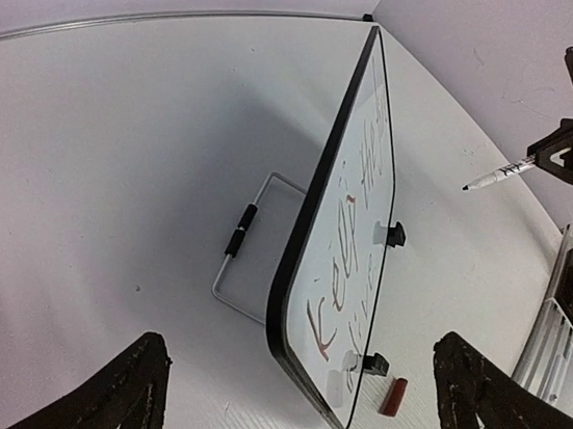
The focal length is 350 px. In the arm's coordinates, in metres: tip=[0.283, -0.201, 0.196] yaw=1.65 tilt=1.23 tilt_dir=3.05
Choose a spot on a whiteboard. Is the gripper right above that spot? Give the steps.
Whiteboard: pixel (323, 294)
Spot straight below the gripper: (281, 363)
Gap right in the picture ≈ 0.024 m
Gap up in the picture ≈ 0.036 m
Picture right, in the arm's axes = (cos(yaw), sin(yaw)) = (cos(1.65), sin(1.65)) = (-0.079, 0.997)
Picture up, in the arm's axes = (-sin(yaw), cos(yaw)) = (-0.997, -0.079)
Move = gap right × picture right + gap up × picture up = 0.024 × (-0.079, 0.997) + 0.036 × (-0.997, -0.079) = (-0.038, 0.021) m
New position = tip + move = (0.283, -0.201) + (-0.038, 0.021) = (0.245, -0.180) m
Distance to move = √((-0.038)² + 0.021²) = 0.043 m
Lined up (within 0.02 m)? 0.043 ≥ 0.02, so no
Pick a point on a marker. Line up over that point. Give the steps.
Marker: pixel (524, 164)
Spot straight below the gripper: (281, 363)
Gap right in the picture ≈ 0.219 m
Gap up in the picture ≈ 0.169 m
Picture right, in the arm's axes = (cos(yaw), sin(yaw)) = (cos(1.65), sin(1.65)) = (-0.079, 0.997)
Picture up, in the arm's axes = (-sin(yaw), cos(yaw)) = (-0.997, -0.079)
Move = gap right × picture right + gap up × picture up = 0.219 × (-0.079, 0.997) + 0.169 × (-0.997, -0.079) = (-0.186, 0.205) m
New position = tip + move = (0.283, -0.201) + (-0.186, 0.205) = (0.097, 0.004) m
Distance to move = √((-0.186)² + 0.205²) = 0.277 m
Lined up to begin with (within 0.02 m)? 0.277 ≥ 0.02, so no
